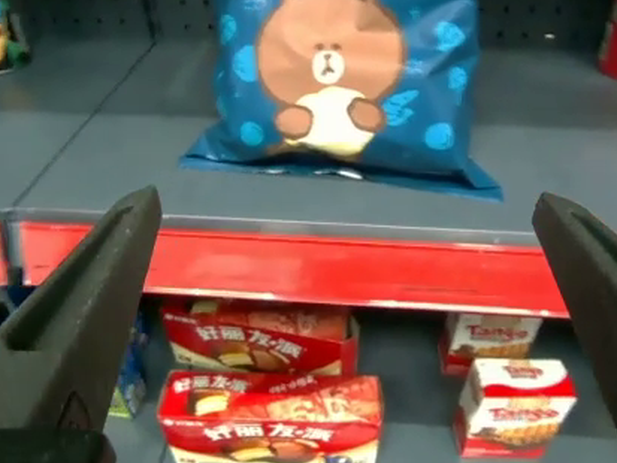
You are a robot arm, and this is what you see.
Out of the spot at (505, 392) and the spot at (254, 173), which one is the farther away? Answer: Farther: the spot at (505, 392)
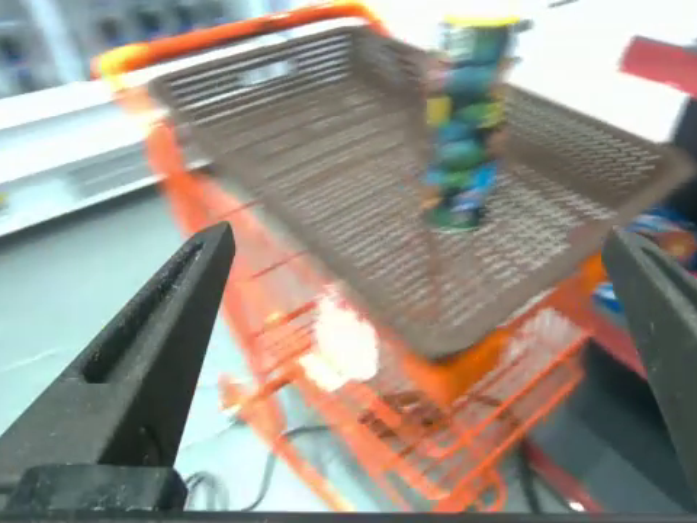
Out of the spot at (675, 169) and the spot at (38, 432), which one is the farther away? Answer: Farther: the spot at (675, 169)
